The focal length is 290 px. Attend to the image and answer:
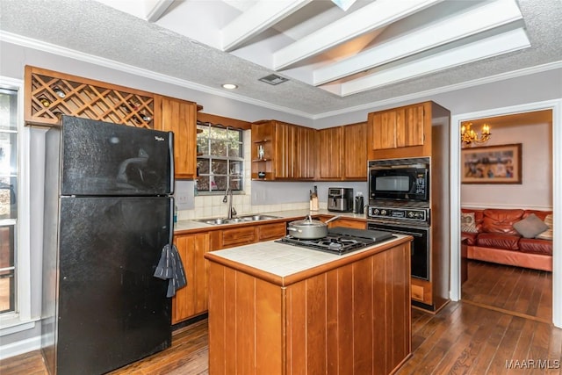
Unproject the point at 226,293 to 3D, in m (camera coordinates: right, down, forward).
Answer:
(-0.30, 0.58, 1.60)

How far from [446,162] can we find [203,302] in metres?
3.06

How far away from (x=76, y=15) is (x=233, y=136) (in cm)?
221

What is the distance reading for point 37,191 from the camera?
238cm

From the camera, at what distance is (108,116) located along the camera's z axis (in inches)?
101

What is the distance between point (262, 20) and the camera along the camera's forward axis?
6.71ft

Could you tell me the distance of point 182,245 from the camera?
2.66m

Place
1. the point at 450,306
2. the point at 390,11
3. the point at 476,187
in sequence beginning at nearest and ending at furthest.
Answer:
the point at 390,11 → the point at 450,306 → the point at 476,187

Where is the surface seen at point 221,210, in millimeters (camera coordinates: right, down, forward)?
(-762, 294, 3732)

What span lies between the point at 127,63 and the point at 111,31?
63 centimetres

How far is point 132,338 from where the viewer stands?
7.09 feet

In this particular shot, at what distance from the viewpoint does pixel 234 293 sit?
155cm

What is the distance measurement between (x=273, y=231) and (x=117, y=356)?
1.92 metres

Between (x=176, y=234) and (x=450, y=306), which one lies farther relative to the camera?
(x=450, y=306)

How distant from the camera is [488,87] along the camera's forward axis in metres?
3.22

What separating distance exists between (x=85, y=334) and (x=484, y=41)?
3.96 metres

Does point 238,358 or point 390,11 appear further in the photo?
point 390,11

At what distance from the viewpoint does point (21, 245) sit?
7.61 feet

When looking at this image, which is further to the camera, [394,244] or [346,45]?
[346,45]

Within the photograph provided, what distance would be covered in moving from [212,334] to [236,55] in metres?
2.24

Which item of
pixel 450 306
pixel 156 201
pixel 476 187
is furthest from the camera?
pixel 476 187

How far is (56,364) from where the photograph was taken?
1863mm

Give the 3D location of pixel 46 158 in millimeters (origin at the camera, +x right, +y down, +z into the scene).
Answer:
(-1882, -233, 2334)
